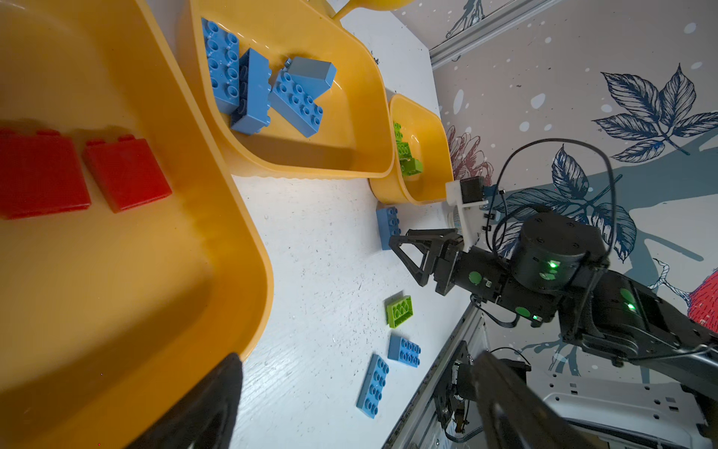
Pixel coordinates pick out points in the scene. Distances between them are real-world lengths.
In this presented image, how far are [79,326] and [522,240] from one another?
350 millimetres

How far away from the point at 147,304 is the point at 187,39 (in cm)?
17.0

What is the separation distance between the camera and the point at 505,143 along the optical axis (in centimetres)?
70.3

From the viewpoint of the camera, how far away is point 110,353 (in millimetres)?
157

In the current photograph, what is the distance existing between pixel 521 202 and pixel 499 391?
2.447 feet

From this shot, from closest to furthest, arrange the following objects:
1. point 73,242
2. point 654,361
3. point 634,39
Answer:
point 73,242 < point 654,361 < point 634,39

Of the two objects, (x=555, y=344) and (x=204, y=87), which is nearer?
(x=204, y=87)

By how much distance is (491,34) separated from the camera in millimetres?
691

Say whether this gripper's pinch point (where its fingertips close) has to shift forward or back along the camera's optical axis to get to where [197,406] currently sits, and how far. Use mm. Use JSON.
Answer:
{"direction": "back", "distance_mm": 25}

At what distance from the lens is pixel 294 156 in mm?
291

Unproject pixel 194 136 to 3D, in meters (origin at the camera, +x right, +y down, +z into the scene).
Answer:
(-0.103, -0.049, 0.160)

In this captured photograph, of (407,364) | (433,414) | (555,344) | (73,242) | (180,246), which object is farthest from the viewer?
(555,344)

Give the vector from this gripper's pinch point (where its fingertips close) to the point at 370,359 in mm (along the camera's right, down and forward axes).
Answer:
(19, 132, 259)

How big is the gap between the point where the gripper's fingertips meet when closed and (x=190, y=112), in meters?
0.162

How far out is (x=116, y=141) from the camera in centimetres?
17.1

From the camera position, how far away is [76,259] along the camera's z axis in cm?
15.1

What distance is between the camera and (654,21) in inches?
20.14

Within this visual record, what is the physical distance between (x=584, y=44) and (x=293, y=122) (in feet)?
2.357

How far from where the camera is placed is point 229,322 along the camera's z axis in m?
0.184

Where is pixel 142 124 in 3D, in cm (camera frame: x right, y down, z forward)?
(-15.2, -6.2, 17.8)

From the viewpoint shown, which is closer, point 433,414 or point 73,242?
point 73,242

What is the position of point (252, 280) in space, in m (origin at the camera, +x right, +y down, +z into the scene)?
(-0.076, 0.041, 0.183)

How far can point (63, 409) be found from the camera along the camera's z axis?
0.459 ft

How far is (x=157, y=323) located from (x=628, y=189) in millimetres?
850

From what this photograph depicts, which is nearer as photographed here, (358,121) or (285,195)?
(285,195)

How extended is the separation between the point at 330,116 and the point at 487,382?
334mm

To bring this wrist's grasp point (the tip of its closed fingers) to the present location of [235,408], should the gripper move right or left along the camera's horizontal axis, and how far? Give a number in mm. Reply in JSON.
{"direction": "left", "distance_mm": 42}
